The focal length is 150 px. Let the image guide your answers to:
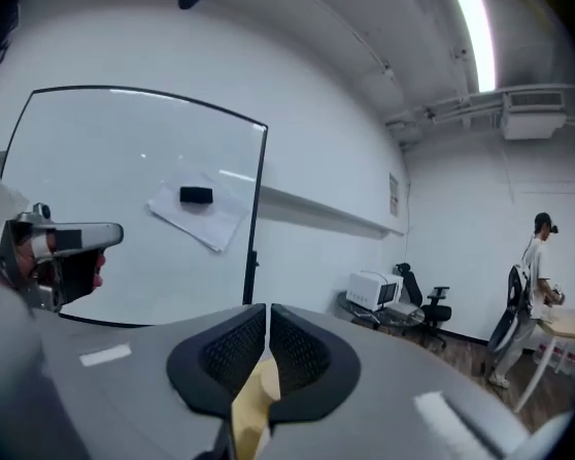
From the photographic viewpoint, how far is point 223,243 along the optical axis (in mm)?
552

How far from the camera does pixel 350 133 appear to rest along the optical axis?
1375 millimetres

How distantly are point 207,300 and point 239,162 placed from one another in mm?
565

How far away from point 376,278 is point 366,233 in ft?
2.576

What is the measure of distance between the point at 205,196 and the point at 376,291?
1.272 meters

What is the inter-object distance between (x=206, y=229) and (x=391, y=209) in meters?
2.248

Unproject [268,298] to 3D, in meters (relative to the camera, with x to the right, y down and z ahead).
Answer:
(-0.130, 0.488, 1.046)

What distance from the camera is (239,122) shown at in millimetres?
580

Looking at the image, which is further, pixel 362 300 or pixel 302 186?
pixel 362 300

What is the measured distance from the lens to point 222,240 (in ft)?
1.805

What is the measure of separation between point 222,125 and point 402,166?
9.848 feet

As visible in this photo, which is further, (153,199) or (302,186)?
(302,186)

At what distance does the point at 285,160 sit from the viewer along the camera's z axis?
90.8 centimetres

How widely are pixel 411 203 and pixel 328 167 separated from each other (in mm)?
2243

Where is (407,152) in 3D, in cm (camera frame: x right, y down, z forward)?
(228.3, -145.7, 241.9)

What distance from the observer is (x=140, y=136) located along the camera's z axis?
36.4 cm

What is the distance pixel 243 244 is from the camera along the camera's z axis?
60.6 centimetres

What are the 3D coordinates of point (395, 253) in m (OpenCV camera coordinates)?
(1.772, 0.370, 2.311)

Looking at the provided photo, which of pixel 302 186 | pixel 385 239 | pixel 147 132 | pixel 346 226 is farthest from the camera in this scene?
pixel 385 239

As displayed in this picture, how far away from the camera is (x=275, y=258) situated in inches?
42.08

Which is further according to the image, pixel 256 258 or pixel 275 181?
pixel 275 181

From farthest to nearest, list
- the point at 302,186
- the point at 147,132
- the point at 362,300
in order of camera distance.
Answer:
the point at 362,300 → the point at 302,186 → the point at 147,132

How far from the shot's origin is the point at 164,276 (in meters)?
0.432
